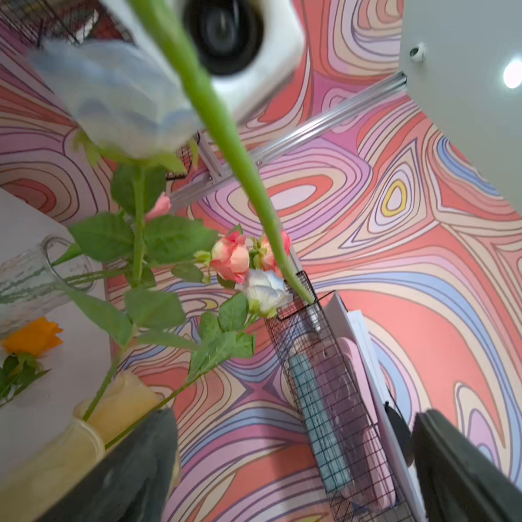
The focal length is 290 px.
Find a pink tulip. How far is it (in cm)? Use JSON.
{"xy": [229, 252], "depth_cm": 40.6}
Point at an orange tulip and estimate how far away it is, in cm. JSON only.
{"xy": [35, 338], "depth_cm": 45.9}
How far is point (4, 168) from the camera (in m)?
0.60
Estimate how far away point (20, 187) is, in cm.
64.7
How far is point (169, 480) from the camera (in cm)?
9.2
